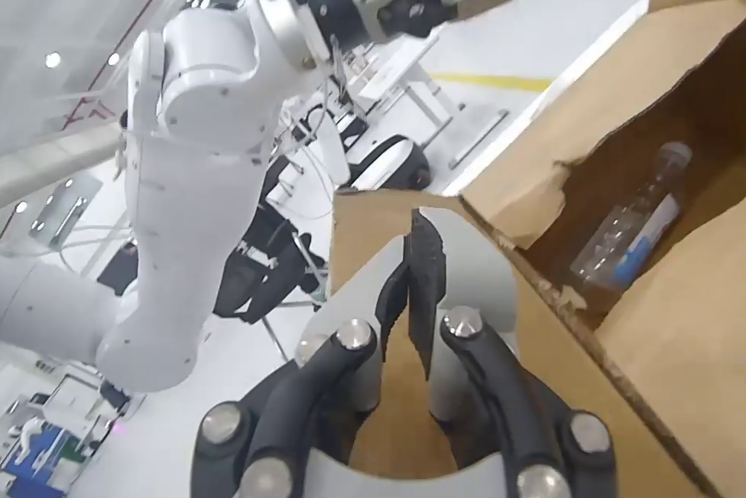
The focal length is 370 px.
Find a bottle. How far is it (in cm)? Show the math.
Pixel: (615, 253)
Edges: (619, 205), (660, 236)
Size in pixels = sqrt((660 - 619)^2 + (236 - 205)^2) = 51 px
Actual size: about 4.2 cm
Depth = focal length * actual size / size in pixels = 370 * 4.2 / 51 = 30.5 cm
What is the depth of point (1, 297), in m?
0.31
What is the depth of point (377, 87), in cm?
218.5
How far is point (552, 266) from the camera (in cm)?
32.5
